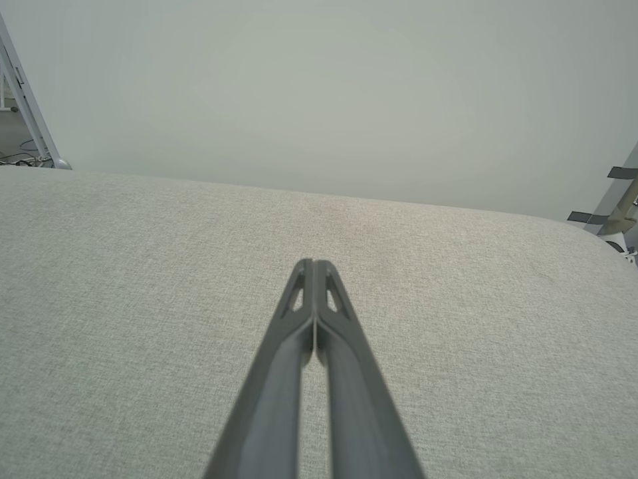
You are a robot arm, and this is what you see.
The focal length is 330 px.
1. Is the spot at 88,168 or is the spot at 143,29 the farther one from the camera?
spot at 88,168
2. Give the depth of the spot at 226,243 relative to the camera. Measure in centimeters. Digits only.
34.2
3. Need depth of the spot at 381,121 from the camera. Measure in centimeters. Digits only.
57.4
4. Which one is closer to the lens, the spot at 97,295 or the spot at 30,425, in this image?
spot at 30,425
